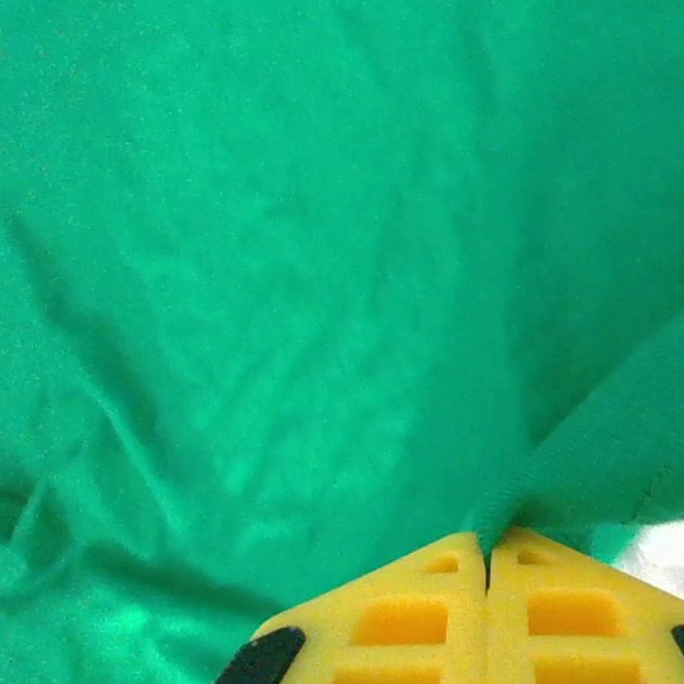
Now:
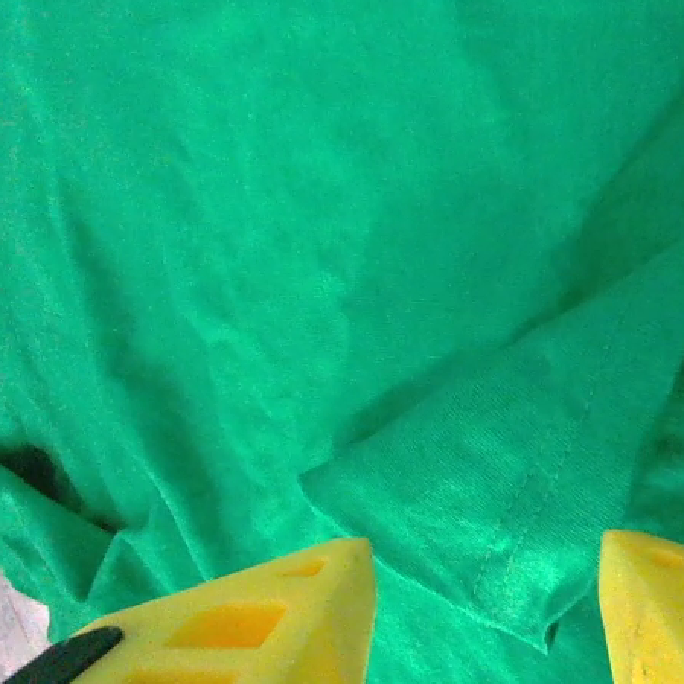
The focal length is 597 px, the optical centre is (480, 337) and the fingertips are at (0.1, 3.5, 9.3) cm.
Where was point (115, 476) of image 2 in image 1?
[33, 433]
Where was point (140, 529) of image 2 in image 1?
[71, 460]
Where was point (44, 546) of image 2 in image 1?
out of view
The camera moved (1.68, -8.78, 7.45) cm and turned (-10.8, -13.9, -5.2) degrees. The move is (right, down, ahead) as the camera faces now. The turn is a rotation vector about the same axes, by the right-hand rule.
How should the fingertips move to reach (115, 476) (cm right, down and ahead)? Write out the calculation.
Same point in image 1: (33, 433)
Lens distortion: small
With the camera's turn undone = (33, 433) rotated by (10.8, 13.9, 5.2) degrees = (228, 285)
Shift in y = 285 − 476 = -191 px
Pixels from centre = 285 − 337 = -52 px
Depth = (focal length × move down − pixels from centre × move ahead) / shift = (597 × (-8.78) − (-52) × 7.45) / (-191) = (-5241.66 − (-387.4)) / (-191) = -4854.26 / (-191) = 25.4 cm
Right of the camera ≈ -15.7 cm
Down from the camera ≈ 6.0 cm
Offset = (right, down, depth) − fingertips = (-15.7, 6.0, 25.4) − (0.1, 3.5, 9.3) = (-15.8, 2.5, 16.1) cm
If I closed now, would that point be between the fingertips? no
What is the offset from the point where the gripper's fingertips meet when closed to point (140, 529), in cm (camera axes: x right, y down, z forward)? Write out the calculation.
Same point in image 1: (71, 460)
Lens distortion: small
With the camera's turn undone = (71, 460) rotated by (10.8, 13.9, 5.2) degrees = (257, 311)
Shift in y = 311 − 529 = -218 px
Pixels from centre = 311 − 337 = -26 px
Depth = (focal length × move down − pixels from centre × move ahead) / shift = (597 × (-8.78) − (-26) × 7.45) / (-218) = (-5241.66 − (-193.7)) / (-218) = -5047.96 / (-218) = 23.2 cm
Right of the camera ≈ -13.4 cm
Down from the camera ≈ 7.6 cm
Offset = (right, down, depth) − fingertips = (-13.4, 7.6, 23.2) − (0.1, 3.5, 9.3) = (-13.5, 4.1, 13.9) cm
If I closed now, would that point be between the fingertips? no
